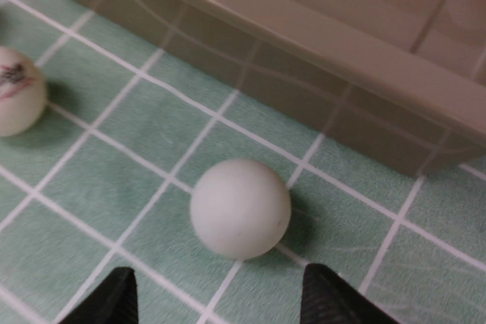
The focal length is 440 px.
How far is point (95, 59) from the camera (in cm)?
25.5
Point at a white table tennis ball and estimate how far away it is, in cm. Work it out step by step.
Location: (240, 208)
Endpoints: (204, 173), (275, 244)
Span in pixels = √((275 − 204)² + (244 − 173)²) = 100 px
Physical span ≈ 4.3 cm
Depth = focal length × physical span / span in pixels = 440 × 4.3 / 100 = 18.9 cm
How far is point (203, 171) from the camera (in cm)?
22.2
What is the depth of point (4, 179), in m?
0.223
